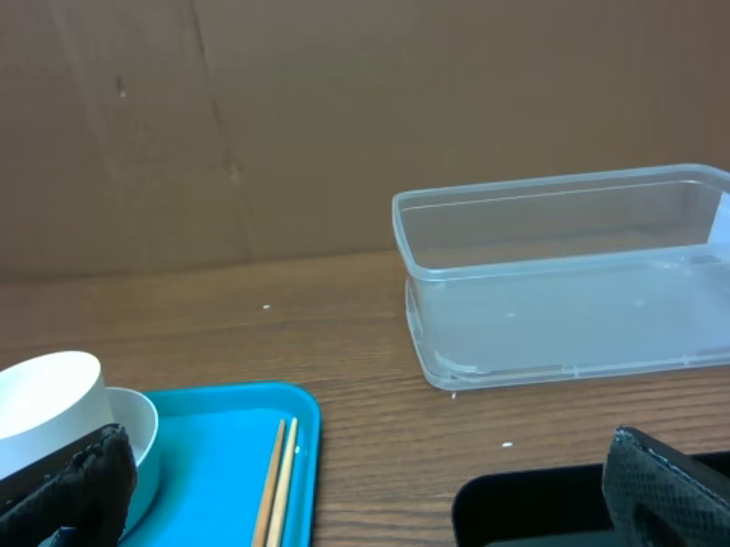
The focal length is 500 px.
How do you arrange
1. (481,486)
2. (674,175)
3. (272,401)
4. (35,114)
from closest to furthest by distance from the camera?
(481,486)
(272,401)
(674,175)
(35,114)

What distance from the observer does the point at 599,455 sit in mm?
314

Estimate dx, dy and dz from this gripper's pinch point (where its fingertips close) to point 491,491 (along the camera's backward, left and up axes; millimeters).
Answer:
(-159, -65, -78)

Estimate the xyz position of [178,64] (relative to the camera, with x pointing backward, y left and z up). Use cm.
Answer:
(-54.0, 20.5, 23.0)

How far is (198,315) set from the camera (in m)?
0.539

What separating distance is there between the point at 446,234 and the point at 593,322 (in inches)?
7.00

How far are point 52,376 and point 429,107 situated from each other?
17.69 inches

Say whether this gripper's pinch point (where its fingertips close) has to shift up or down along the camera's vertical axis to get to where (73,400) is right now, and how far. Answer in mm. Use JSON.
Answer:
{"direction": "down", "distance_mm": 35}

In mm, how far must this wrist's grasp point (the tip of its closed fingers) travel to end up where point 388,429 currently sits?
272

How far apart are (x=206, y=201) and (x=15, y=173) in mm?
232

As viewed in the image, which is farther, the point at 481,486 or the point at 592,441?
the point at 592,441

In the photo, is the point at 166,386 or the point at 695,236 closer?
the point at 166,386

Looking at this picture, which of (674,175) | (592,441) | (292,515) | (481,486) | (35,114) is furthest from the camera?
(35,114)

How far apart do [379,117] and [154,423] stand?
40.1 cm

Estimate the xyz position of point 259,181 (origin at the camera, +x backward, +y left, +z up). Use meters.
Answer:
(-0.602, 0.129, 0.112)

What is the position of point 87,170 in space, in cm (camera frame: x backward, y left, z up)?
(-59.6, 33.7, 12.5)

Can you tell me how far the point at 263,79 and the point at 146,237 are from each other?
0.255 meters

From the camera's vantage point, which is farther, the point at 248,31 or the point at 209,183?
the point at 209,183

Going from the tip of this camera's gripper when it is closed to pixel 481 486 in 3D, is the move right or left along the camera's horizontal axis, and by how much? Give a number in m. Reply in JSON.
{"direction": "right", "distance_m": 0.059}

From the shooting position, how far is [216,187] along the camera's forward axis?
605mm

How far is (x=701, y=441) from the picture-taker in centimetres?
31.5

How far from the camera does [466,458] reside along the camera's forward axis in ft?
1.061

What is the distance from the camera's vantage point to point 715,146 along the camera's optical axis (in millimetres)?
581

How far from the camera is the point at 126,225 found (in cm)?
62.8

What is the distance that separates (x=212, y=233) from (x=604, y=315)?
0.468 m

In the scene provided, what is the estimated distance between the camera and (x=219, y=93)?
1.819ft

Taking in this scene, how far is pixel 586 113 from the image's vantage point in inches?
22.19
